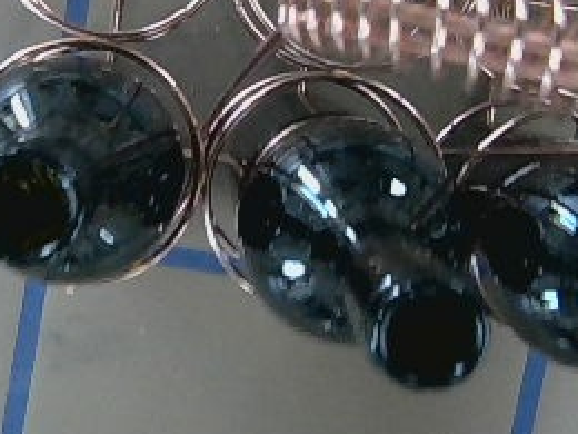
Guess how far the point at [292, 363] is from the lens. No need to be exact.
I'd estimate 19 in.
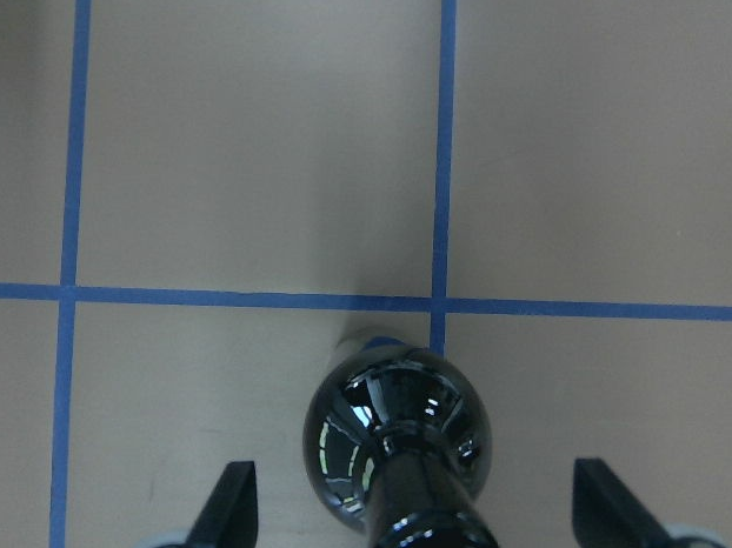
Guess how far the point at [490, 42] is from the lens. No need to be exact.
I'd estimate 14 in.
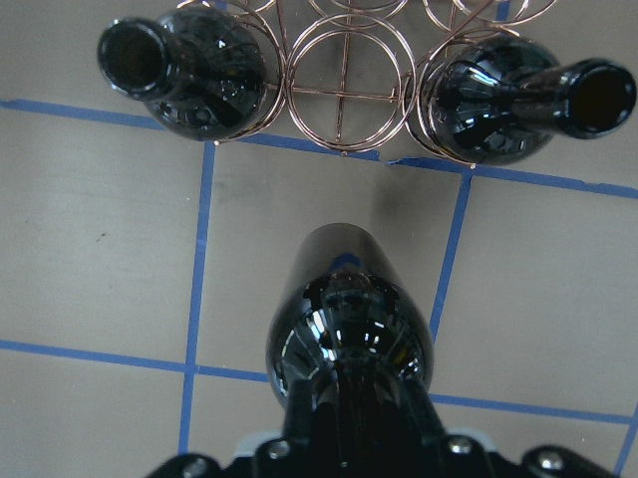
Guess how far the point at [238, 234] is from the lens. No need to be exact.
I'd estimate 17 in.
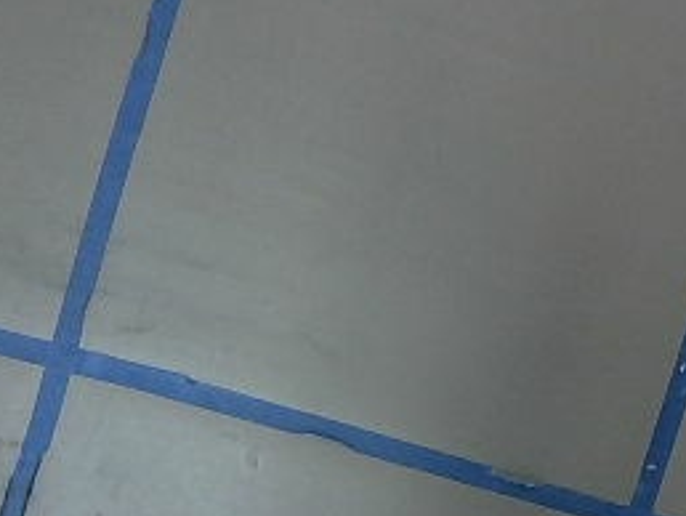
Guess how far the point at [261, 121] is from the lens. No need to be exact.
I'd estimate 20 in.
